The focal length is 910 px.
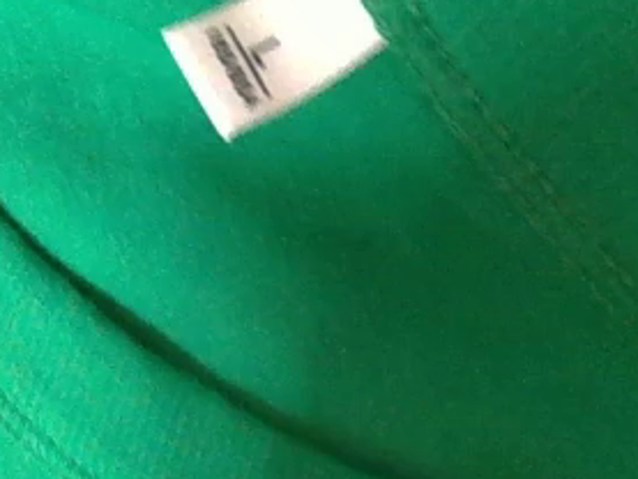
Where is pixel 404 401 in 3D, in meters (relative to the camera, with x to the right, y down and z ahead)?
(0.009, 0.018, 0.100)

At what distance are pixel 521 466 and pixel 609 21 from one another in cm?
4.6

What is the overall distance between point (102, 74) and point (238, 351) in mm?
39

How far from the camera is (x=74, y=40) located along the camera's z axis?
0.376 ft

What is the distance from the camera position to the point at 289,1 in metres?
0.10

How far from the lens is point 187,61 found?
10.6 centimetres

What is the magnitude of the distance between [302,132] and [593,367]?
4.0 cm

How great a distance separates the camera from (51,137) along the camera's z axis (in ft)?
0.38

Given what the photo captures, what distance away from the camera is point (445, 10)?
0.311ft

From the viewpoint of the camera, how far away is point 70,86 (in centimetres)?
11.5

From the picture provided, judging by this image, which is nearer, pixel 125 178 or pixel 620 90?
pixel 620 90

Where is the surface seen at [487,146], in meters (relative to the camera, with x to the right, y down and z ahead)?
(0.017, -0.009, 0.095)

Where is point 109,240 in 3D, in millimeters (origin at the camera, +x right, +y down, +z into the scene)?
(-26, 0, 112)

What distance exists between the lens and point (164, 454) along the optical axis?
4.16 inches

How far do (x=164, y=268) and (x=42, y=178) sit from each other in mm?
21

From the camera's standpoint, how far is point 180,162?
0.11 m

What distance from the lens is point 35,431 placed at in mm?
112

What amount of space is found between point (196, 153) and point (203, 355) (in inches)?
0.96
